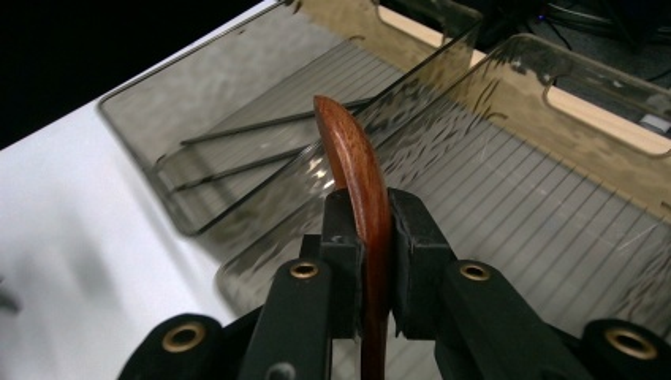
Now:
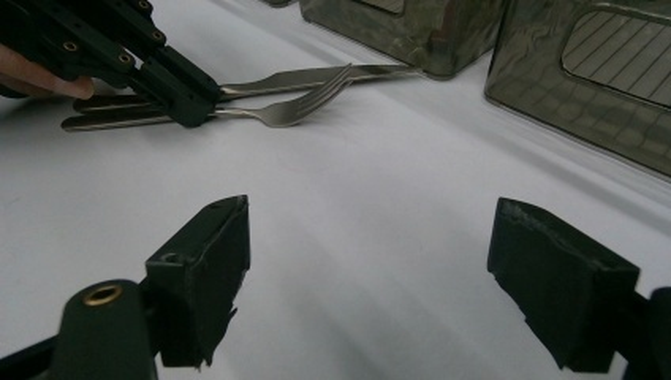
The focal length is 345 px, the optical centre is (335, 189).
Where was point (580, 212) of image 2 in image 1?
out of view
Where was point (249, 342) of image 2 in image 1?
out of view
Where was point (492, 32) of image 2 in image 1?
out of view
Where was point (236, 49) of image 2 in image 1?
out of view
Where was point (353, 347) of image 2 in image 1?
out of view
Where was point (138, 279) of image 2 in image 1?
out of view
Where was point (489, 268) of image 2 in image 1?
out of view
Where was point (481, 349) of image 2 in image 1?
out of view
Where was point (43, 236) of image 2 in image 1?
out of view
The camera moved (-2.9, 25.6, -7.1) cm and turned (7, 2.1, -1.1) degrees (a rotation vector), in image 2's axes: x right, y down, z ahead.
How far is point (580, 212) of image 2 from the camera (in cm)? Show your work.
Same point in image 1: out of view, so can't triangulate
Depth ~ 14.4 cm
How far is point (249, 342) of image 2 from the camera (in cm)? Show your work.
Same point in image 1: out of view, so can't triangulate
Depth ~ 12.6 cm
